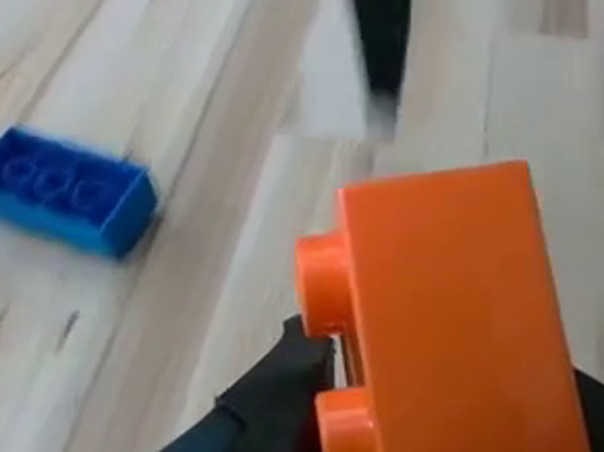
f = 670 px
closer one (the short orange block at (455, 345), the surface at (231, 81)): short orange block at (455, 345)
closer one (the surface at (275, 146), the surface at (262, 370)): surface at (262, 370)
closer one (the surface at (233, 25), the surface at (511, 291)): surface at (511, 291)
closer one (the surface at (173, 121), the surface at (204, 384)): surface at (204, 384)
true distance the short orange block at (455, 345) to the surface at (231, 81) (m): 0.27
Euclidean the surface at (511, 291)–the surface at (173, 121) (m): 0.25
